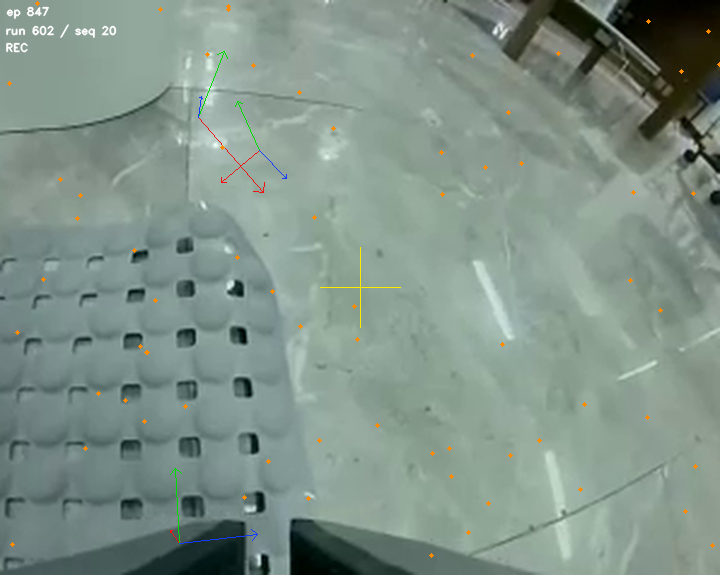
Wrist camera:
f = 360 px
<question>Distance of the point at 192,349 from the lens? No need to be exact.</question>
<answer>About 169 mm</answer>
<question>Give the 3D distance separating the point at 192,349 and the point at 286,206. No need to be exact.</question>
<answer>About 129 mm</answer>
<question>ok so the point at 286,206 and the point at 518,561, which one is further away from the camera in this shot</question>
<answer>The point at 286,206</answer>
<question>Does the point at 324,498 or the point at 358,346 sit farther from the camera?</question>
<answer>The point at 358,346</answer>
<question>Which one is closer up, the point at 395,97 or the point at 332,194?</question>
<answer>The point at 332,194</answer>
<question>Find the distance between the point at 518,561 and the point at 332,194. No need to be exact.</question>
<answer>About 279 mm</answer>
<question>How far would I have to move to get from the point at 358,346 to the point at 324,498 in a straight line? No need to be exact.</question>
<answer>About 89 mm</answer>
